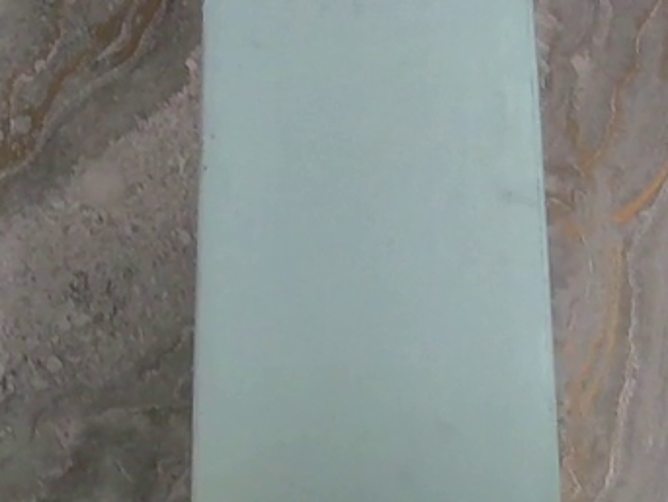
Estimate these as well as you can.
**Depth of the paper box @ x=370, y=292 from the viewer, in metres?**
Its depth is about 0.088 metres.

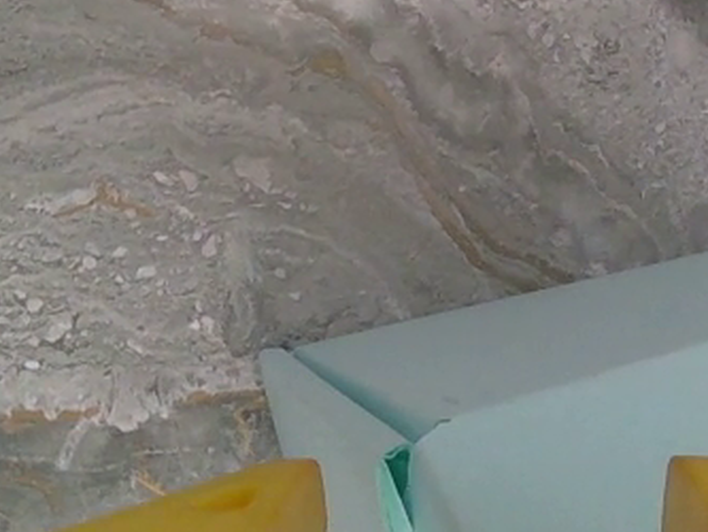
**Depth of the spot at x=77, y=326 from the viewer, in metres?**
Its depth is about 0.206 metres.

